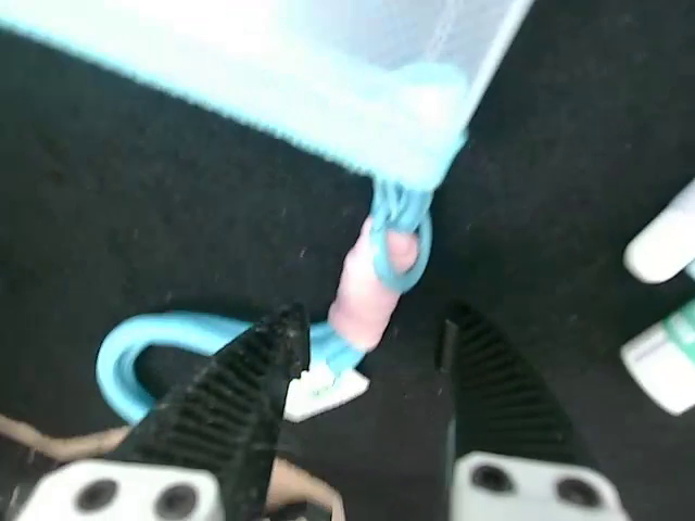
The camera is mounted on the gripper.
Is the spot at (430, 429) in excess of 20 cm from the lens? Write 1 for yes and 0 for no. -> 0
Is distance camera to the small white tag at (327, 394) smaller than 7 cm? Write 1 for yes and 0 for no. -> 0
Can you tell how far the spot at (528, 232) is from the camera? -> Roughly 12.1 cm from the viewpoint.
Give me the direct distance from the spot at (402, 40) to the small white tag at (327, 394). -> Straight line: 10.7 cm.
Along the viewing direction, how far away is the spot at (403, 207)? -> Somewhere near 11.3 cm.
